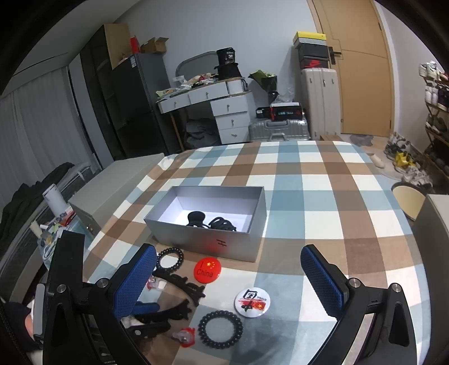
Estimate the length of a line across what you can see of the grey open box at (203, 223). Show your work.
Real size ≈ 11.7 cm
Edge pixels: (200, 253), (209, 185)
Size in the image = √((209 - 200)² + (253 - 185)²) = 69 px
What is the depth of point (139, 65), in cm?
129.6
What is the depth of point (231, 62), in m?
1.21
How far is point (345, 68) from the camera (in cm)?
114.4
